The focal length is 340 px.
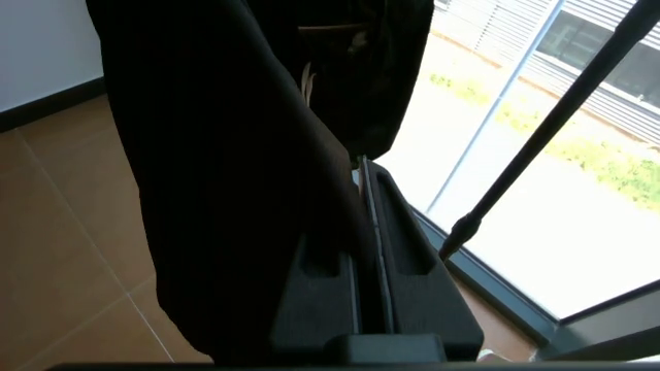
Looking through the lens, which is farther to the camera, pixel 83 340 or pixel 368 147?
pixel 83 340

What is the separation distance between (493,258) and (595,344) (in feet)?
1.620

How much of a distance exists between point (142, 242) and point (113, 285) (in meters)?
0.181

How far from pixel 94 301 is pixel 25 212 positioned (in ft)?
1.684

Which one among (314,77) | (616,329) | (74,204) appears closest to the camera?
(314,77)

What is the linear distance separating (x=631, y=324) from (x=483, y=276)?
20.45 inches

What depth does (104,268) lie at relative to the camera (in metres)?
1.208

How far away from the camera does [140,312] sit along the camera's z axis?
1.136 meters

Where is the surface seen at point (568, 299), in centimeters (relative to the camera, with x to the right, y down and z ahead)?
(89.3, 43.0, 123.8)

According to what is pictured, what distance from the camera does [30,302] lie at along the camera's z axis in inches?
43.36

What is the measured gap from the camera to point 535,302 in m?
1.318

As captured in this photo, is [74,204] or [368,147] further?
[74,204]

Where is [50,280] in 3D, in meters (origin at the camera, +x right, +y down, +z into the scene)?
(-0.992, 0.339, 1.154)

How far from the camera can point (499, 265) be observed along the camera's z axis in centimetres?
140.8

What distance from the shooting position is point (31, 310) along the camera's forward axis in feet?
3.564

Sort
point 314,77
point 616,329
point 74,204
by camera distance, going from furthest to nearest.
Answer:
point 74,204
point 616,329
point 314,77

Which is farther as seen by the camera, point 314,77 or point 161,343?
point 161,343

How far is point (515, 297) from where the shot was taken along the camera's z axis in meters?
1.337

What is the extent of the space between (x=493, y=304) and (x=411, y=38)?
118.8 centimetres

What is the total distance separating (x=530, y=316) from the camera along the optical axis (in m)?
1.292

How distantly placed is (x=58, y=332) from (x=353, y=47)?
1.272 m

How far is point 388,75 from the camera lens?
0.603m

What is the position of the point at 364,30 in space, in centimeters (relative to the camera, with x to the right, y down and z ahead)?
(5.4, -24.4, 52.4)
